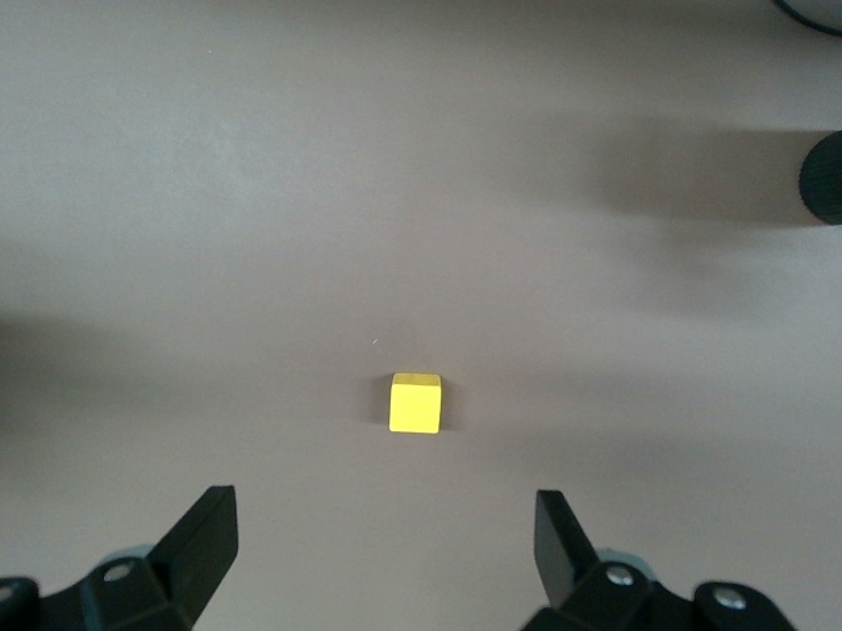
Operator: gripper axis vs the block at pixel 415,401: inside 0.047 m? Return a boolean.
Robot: False
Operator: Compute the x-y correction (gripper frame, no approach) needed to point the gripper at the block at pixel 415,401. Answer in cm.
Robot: Shift 0.5 cm to the right and 6.1 cm down.
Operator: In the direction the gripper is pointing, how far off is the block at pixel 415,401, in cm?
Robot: Close to 33.1 cm.
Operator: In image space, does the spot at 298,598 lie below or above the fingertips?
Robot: The spot at 298,598 appears below the fingertips in the photo.
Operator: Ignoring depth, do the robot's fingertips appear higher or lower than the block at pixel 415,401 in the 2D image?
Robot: In the 2D image, the robot's fingertips appear lower than the block at pixel 415,401.
